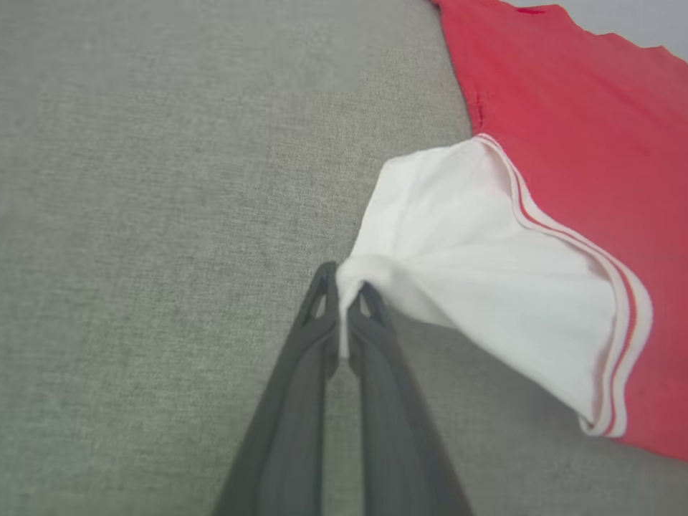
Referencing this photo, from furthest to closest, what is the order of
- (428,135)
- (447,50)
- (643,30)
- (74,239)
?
(643,30)
(447,50)
(428,135)
(74,239)

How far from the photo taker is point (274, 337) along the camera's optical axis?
144 millimetres

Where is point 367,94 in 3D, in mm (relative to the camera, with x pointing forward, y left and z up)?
(217, -14, 103)

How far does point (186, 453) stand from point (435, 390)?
0.318 ft

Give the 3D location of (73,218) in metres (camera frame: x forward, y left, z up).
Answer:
(0.152, 0.118, 0.017)

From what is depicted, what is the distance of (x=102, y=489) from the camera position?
0.12m

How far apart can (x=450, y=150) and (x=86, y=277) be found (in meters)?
0.18

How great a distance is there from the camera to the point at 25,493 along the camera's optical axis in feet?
0.37

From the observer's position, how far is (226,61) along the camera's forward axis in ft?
0.70

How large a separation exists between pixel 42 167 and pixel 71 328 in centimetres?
8.2

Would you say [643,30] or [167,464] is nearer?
[167,464]

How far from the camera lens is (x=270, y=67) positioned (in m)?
0.22

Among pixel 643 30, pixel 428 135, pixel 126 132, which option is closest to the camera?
pixel 126 132

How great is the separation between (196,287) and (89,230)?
0.176 feet

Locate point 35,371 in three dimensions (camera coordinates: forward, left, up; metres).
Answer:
(0.127, 0.112, -0.041)

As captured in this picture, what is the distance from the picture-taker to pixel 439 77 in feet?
0.79

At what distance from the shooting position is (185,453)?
0.408 ft

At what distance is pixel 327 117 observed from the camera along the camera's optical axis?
0.20 metres

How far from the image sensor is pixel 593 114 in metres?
0.25

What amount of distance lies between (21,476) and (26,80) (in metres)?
0.20

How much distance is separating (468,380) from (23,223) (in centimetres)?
20.2

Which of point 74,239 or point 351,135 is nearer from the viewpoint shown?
point 74,239

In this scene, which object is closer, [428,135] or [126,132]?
[126,132]
